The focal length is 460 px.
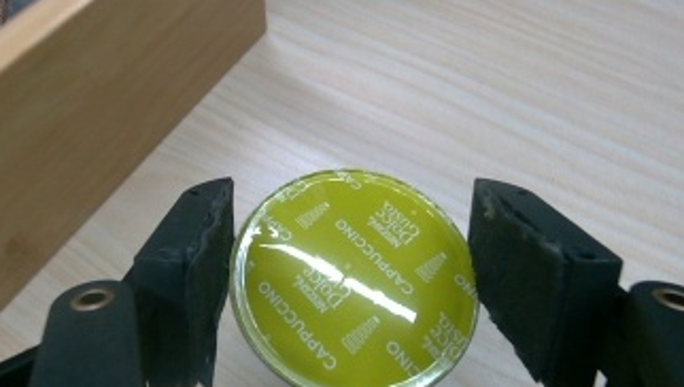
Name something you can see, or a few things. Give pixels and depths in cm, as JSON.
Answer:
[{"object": "coffee capsule", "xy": [351, 283], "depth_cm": 8.2}]

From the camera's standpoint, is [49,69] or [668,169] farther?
[668,169]

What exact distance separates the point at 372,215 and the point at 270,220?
0.02 metres

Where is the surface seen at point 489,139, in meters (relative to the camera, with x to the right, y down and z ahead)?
(0.064, -0.024, 0.204)

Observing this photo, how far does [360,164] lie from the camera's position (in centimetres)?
19.3

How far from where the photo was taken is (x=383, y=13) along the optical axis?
9.36 inches

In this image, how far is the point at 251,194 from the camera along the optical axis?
7.20 inches

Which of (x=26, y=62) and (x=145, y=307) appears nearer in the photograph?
(x=145, y=307)

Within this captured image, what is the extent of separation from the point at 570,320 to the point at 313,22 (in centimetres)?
19.8

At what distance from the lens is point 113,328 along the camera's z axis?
0.06m

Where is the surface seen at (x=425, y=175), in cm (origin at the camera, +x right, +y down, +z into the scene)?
(3.4, -0.8, 19.3)

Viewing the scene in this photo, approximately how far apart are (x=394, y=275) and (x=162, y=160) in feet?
0.44

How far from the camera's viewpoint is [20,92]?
119 mm

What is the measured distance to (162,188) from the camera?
0.18m

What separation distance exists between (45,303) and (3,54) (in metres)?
0.09

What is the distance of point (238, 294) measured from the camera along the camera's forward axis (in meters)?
0.08

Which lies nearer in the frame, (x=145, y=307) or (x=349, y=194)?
(x=145, y=307)

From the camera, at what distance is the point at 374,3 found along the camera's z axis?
0.790 feet
